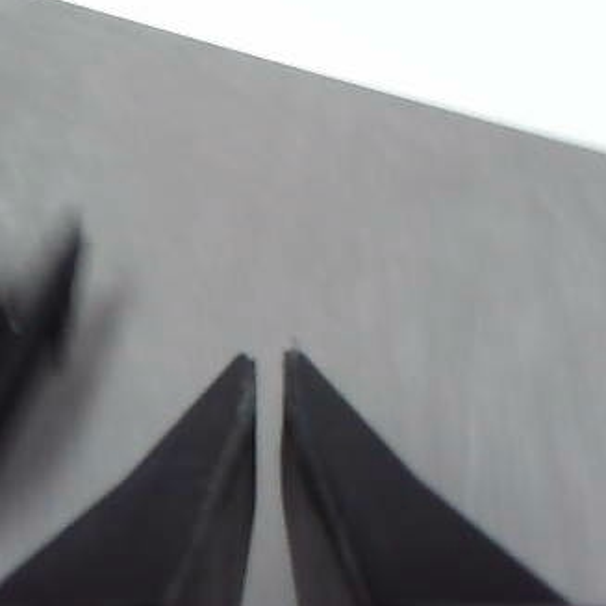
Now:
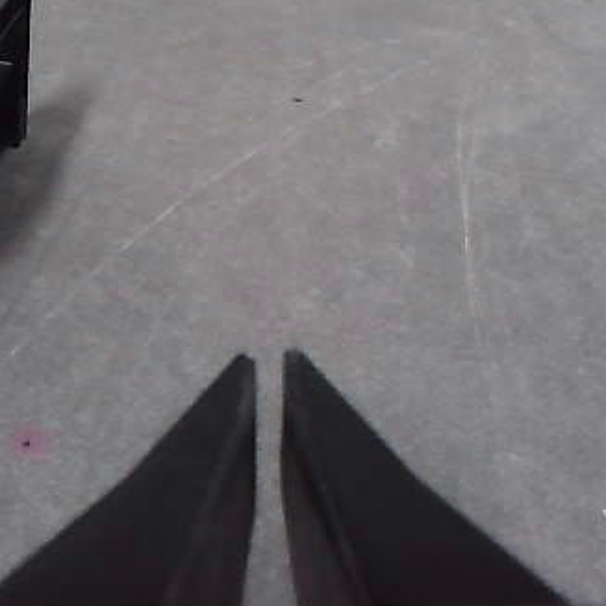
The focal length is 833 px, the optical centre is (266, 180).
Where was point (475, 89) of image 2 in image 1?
[503, 288]
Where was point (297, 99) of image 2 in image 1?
[328, 294]
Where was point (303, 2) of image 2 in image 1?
[347, 167]
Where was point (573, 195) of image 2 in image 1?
[584, 433]
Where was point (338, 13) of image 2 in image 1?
[380, 182]
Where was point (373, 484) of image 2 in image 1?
on the gripper
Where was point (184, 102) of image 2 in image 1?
[220, 296]
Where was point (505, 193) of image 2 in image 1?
[517, 428]
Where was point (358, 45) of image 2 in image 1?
[395, 226]
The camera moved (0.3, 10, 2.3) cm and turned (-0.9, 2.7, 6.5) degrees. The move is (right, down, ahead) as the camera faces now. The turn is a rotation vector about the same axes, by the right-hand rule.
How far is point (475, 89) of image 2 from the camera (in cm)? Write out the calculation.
Match in image 1: (503, 288)
Lens distortion: small
With the camera's turn undone = (503, 288) rotated by (0.9, -2.7, -6.5) degrees = (471, 249)
Disparity in y = 249 - 89 = 160 px
Pixels from centre = 249 - 180 = 69 px
Depth = (focal length * move down - pixels from centre * move ahead) / disparity = (833 * 10 - 69 * 2.3) / 160 = (8330 - 158.7) / 160 = 8171.3 / 160 = 51.1 cm
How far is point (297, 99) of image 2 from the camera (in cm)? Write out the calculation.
Match in image 1: (328, 294)
Lens distortion: small
With the camera's turn undone = (328, 294) rotated by (0.9, -2.7, -6.5) degrees = (300, 275)
Disparity in y = 275 - 99 = 176 px
Pixels from centre = 275 - 180 = 95 px
Depth = (focal length * move down - pixels from centre * move ahead) / disparity = (833 * 10 - 95 * 2.3) / 176 = (8330 - 218.5) / 176 = 8111.5 / 176 = 46.1 cm
